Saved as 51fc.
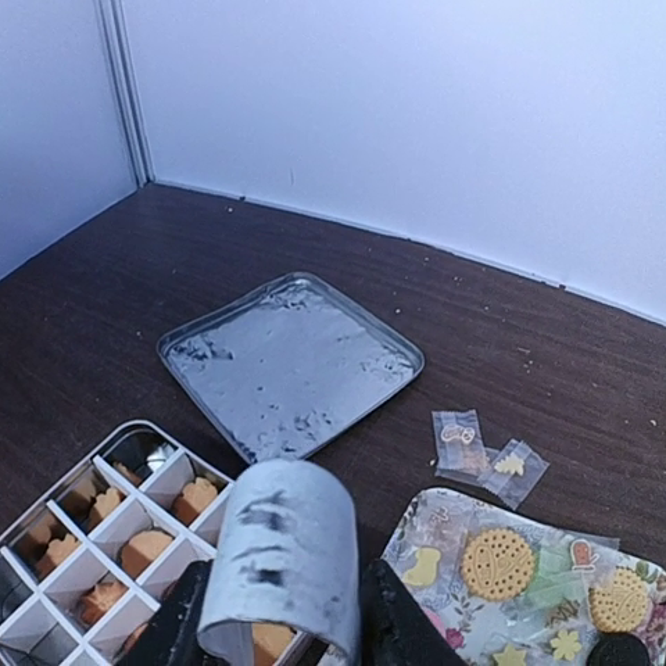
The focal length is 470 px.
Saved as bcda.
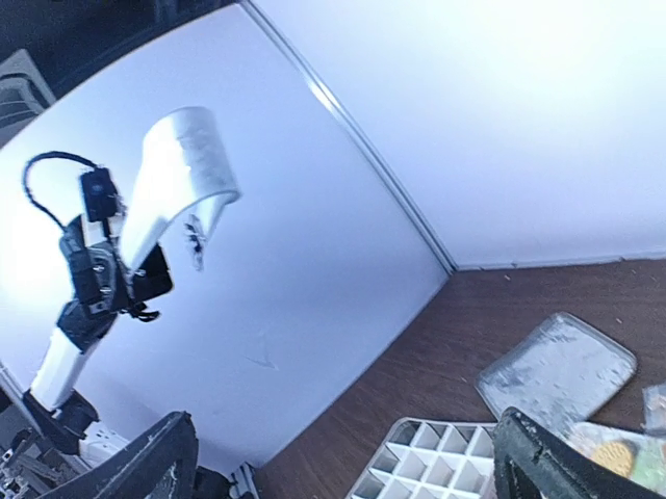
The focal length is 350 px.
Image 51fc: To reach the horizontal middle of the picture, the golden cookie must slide left.
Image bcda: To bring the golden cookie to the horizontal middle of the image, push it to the left.
